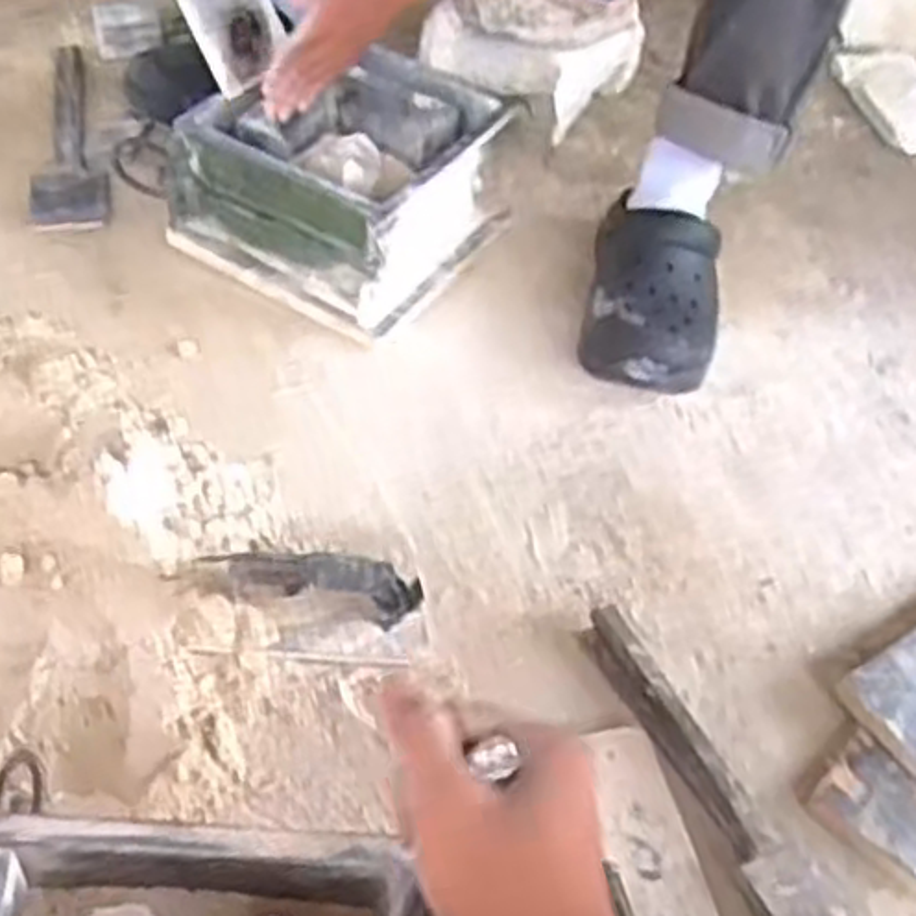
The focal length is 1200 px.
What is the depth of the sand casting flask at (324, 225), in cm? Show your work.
Opposite edges: (168, 210), (506, 212)
True span ≈ 31.1 cm
Span in pixels = √((506 - 168)² + (212 - 210)²) = 338 px
Depth = focal length · true span / span in pixels = 1200 · 31.1 / 338 = 110.4 cm
